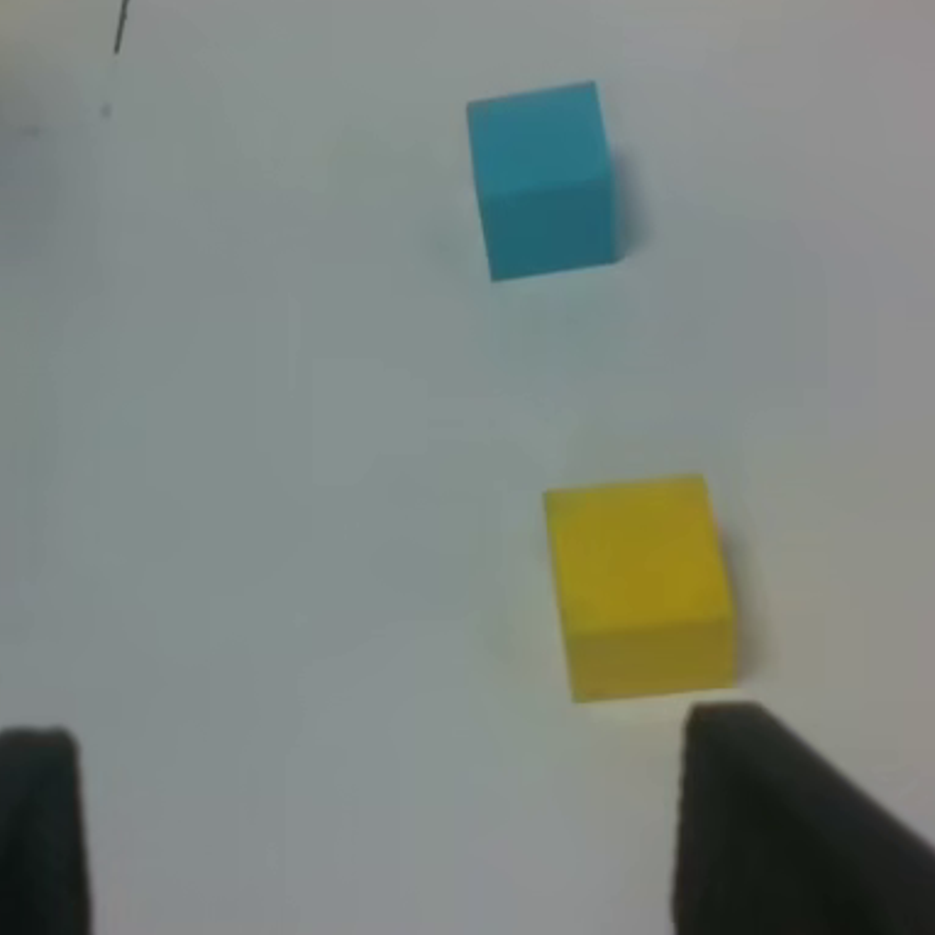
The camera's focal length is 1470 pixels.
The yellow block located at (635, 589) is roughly 0.04m across.
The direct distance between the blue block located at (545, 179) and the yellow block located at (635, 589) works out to 0.14m.
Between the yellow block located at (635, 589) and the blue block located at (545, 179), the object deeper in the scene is the blue block.
